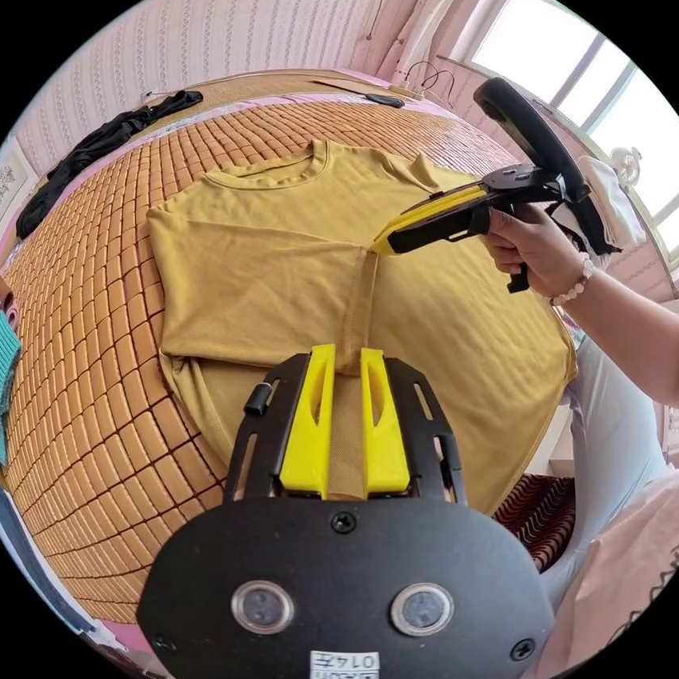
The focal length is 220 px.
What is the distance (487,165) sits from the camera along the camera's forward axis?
479 mm

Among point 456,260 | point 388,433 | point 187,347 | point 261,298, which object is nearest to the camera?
point 388,433

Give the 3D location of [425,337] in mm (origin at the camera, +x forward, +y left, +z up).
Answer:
(216, -86, 3)

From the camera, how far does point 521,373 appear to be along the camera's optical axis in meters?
0.223

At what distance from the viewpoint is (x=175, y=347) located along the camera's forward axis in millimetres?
162

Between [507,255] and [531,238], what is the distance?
36 millimetres

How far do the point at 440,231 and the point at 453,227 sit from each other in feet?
0.034

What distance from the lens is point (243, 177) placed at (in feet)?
0.875

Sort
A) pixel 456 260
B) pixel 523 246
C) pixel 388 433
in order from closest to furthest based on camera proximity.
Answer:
pixel 388 433 → pixel 523 246 → pixel 456 260

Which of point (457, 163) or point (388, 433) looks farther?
point (457, 163)

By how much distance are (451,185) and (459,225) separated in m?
0.329

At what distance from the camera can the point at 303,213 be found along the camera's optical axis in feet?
0.823

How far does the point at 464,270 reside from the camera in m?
0.262

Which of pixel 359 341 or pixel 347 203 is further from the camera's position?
pixel 347 203

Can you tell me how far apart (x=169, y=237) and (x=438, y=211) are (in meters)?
0.290

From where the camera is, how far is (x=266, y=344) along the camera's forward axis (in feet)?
0.612

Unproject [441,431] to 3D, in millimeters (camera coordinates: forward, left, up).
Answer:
(73, -37, -34)

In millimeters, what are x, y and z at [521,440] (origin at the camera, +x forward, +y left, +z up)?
(195, -214, -119)

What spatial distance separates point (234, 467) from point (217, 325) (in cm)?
15.1

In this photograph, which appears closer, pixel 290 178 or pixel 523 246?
pixel 523 246

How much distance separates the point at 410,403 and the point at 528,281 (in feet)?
0.623

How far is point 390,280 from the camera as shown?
0.233 meters

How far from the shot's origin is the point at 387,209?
28.0 centimetres
